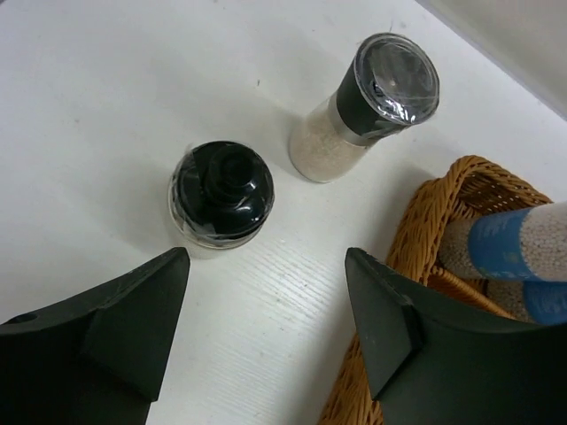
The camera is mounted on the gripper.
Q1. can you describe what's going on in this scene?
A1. a gripper with two dark fingers is pointed down at a pale surface where two small containers with dark tops are standing. to the right there's a woven basket holding some containers with blue on them.

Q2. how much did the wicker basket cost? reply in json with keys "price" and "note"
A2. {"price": null, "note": "can't tell the price from a photo"}

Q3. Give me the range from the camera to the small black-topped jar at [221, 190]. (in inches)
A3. 6.2 inches

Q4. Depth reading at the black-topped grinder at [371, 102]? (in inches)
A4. 8.1 inches

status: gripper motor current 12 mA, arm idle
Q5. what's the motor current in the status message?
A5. 12 mA

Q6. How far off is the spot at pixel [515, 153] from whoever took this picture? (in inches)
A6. 16.3 inches

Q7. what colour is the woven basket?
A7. the basket is a golden brown.

